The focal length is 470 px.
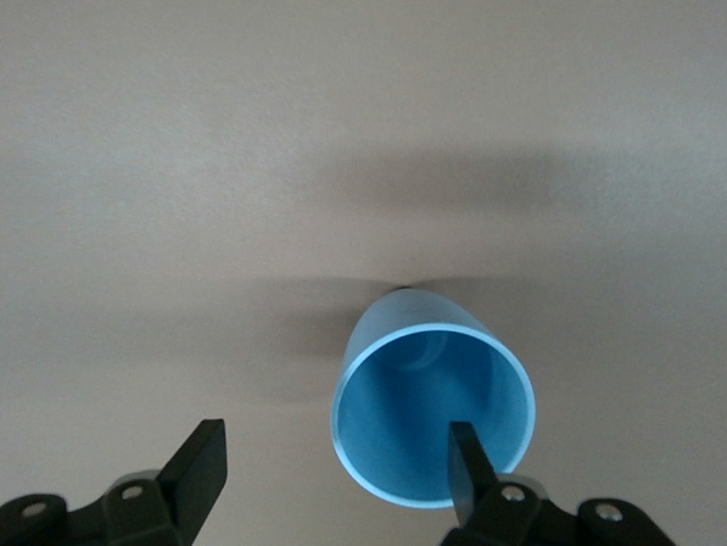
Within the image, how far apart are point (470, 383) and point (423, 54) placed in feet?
0.559

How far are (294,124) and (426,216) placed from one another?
86mm

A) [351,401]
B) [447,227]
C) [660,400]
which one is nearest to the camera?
[351,401]

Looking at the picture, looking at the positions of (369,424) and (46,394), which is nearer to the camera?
(369,424)

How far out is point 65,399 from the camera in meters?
0.281

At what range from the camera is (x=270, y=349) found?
0.276 m

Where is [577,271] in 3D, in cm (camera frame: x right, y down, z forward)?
(12.3, -0.1, 26.9)

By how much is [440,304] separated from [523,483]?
0.110 meters

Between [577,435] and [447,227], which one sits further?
[577,435]

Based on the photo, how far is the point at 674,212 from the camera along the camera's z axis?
0.263 m

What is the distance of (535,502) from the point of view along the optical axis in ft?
0.353

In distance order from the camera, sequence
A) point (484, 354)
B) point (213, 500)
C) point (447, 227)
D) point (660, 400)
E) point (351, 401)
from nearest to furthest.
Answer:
point (213, 500)
point (351, 401)
point (484, 354)
point (447, 227)
point (660, 400)

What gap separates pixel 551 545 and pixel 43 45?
0.302 metres

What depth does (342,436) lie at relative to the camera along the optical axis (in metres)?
0.176

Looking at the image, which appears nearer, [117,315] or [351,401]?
[351,401]

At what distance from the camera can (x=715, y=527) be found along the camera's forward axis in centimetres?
30.7

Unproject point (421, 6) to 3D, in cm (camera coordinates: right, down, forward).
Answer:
(3.0, -13.5, 23.9)

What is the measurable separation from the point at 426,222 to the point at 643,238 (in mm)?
124

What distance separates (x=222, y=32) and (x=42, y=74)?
0.096 m

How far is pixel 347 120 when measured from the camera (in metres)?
0.250

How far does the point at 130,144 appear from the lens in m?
0.251

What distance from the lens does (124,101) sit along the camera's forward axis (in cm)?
24.6

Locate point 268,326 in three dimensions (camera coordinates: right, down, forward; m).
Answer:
(-0.055, 0.031, 0.273)
